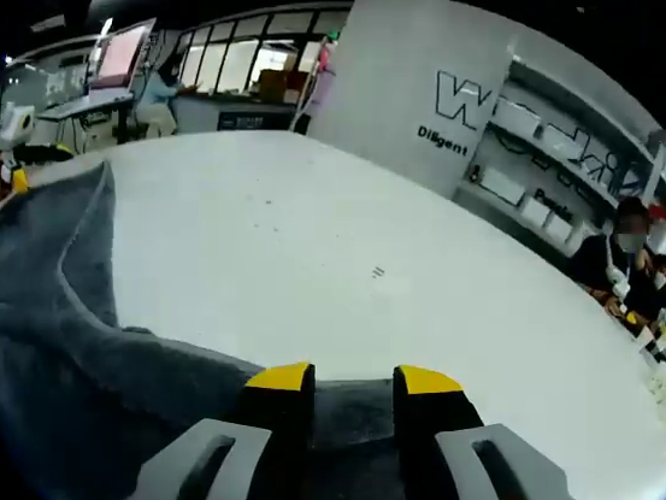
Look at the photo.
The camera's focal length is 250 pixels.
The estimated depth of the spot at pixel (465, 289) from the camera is 341 millimetres.
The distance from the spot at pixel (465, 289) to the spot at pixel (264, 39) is 4800 millimetres.
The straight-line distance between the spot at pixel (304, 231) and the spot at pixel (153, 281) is 208 millimetres.
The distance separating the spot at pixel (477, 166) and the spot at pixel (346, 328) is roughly 2218 millimetres.
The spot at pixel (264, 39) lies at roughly 3121 millimetres from the camera.
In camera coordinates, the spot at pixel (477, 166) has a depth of 1883 millimetres.
